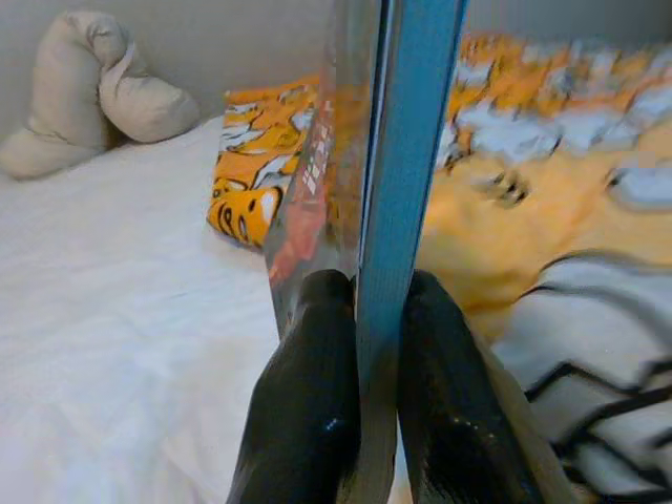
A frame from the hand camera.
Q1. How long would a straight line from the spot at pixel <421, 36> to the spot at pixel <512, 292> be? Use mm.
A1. They're about 237 mm apart.

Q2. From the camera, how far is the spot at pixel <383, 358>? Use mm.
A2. Around 80 mm.

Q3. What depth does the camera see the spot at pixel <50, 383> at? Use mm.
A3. Maybe 363 mm.

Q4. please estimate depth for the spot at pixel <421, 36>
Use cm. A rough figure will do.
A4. About 6 cm from the camera.

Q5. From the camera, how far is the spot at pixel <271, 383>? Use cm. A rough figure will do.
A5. The camera is 6 cm from the spot at pixel <271, 383>.

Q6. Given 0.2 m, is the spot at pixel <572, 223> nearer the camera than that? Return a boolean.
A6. false

